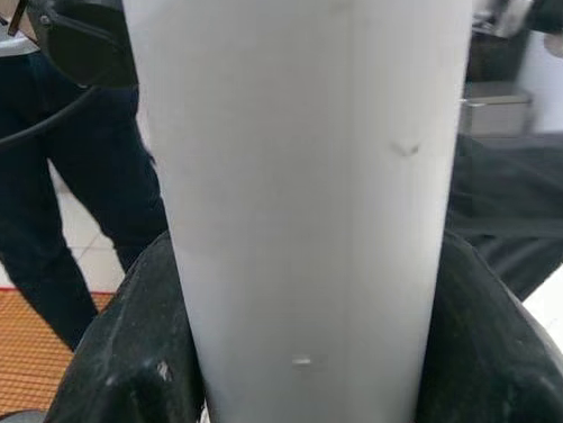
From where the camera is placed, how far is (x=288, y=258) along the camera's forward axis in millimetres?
55

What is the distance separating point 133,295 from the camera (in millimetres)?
67

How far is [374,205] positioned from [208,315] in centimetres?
2.6

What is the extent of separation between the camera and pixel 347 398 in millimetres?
65

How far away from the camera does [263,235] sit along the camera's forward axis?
55mm

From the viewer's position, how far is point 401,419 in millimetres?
72

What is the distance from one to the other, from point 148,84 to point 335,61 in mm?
24

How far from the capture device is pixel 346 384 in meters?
0.063

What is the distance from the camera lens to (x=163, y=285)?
2.67 inches

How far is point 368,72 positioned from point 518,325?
0.038 metres

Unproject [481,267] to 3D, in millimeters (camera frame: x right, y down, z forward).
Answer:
(30, 8, 70)

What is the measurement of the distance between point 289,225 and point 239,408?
1.23 inches

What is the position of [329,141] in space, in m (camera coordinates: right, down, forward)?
(0.006, -0.009, 0.056)

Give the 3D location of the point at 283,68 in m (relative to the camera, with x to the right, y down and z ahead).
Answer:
(0.000, -0.017, 0.054)

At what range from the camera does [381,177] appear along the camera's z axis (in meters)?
0.056

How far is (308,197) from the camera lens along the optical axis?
0.055m

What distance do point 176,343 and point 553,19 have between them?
28.7cm
